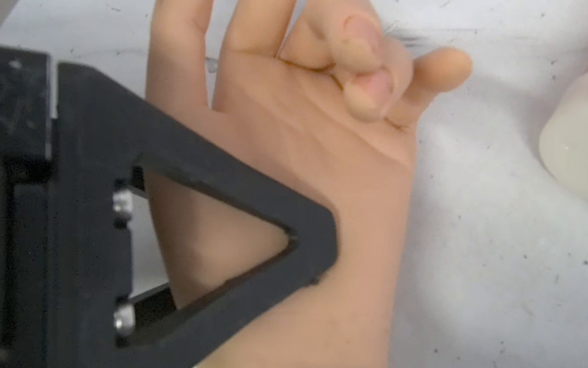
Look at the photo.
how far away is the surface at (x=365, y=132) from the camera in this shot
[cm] Estimated at 14.2 centimetres.
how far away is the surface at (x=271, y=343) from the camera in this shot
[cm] Estimated at 11.4 centimetres.
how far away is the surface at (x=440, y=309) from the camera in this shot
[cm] Estimated at 15.7 centimetres.
